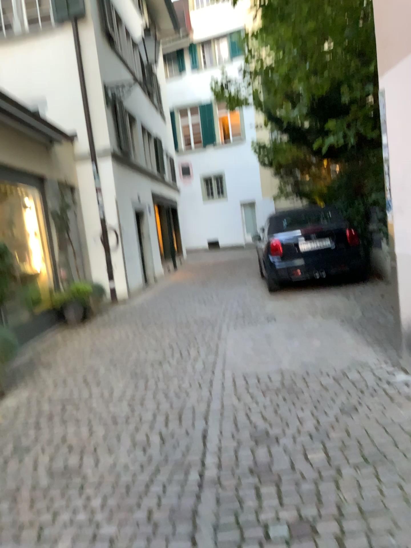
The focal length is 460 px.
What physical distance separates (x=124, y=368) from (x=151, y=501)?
86.2 inches

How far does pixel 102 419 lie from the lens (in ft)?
10.5

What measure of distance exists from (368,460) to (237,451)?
0.70 meters

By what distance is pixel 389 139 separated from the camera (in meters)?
3.23

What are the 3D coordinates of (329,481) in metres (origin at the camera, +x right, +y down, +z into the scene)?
(0.59, 1.01, 2.16)

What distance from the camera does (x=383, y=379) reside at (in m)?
3.31

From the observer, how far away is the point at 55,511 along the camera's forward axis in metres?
2.17

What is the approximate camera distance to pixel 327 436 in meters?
2.59

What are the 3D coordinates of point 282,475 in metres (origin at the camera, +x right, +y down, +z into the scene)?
(0.39, 1.03, 2.28)

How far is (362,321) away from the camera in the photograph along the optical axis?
16.3ft

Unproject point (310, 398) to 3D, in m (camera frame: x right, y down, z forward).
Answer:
(0.73, 0.90, 3.16)

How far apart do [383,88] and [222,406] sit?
254 centimetres

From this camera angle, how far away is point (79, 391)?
3.79 meters

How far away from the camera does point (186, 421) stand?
3047mm

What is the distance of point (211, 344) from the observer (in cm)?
489

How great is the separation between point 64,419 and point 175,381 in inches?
38.4

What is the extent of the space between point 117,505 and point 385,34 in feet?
10.8
